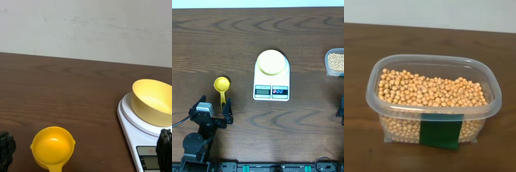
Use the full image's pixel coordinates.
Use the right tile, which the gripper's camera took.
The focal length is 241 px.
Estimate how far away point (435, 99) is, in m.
0.296
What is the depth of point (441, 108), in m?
0.261
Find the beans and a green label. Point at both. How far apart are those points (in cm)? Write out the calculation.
Beans: pixel (432, 91), depth ~ 30.9 cm
Green label: pixel (438, 134), depth ~ 27.9 cm
Offset across the image ~ 4.7 cm
Depth offset = 30.9 - 27.9 = 3.0 cm
Total distance = sqrt(offset across the image**2 + depth offset**2) = sqrt(4.7**2 + 3.0**2) = 5.6 cm
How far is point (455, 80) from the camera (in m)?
0.350
